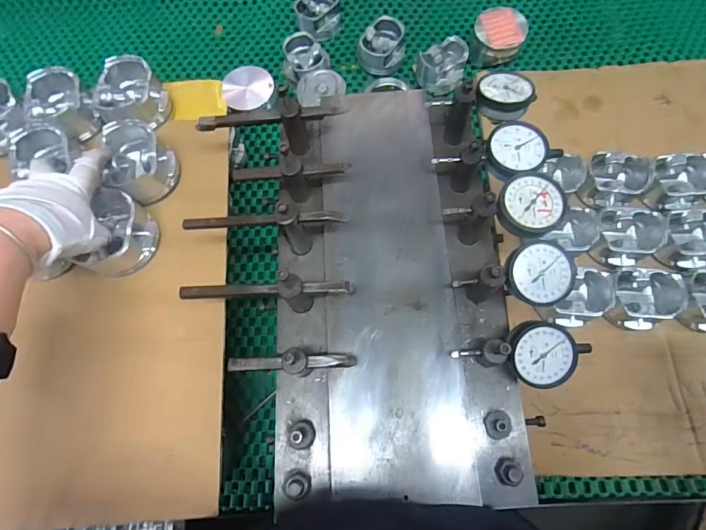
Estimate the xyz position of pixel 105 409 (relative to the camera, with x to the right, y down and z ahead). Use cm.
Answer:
(-24.4, 14.2, 38.9)

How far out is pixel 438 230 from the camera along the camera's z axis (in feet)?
1.263

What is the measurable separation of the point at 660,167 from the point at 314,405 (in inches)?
21.83

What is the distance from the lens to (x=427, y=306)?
36.1 cm

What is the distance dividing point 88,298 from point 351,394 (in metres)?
0.296

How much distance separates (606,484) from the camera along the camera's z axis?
442 mm

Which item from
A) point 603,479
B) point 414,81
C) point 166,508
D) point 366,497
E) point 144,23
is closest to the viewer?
point 366,497

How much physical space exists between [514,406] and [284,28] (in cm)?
70.0

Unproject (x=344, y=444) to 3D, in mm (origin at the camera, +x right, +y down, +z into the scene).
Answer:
(-7, 152, 331)

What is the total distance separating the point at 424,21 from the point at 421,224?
0.495m

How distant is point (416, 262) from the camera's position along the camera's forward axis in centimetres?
37.6

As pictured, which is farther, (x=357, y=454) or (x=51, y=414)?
(x=51, y=414)

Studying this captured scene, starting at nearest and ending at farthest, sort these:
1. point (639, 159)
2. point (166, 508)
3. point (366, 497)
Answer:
1. point (366, 497)
2. point (166, 508)
3. point (639, 159)

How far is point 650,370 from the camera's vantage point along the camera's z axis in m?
0.475

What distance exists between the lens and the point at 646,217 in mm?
506

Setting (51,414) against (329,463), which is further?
(51,414)

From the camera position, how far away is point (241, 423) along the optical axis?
1.566ft

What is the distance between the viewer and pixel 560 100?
60.3 cm

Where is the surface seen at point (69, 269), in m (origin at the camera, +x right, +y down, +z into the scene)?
(-0.305, 0.005, 0.423)

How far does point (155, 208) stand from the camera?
1.437 ft

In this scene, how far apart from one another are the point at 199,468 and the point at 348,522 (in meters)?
0.157

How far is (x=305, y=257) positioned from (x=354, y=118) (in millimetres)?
169

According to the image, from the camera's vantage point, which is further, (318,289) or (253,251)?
(253,251)
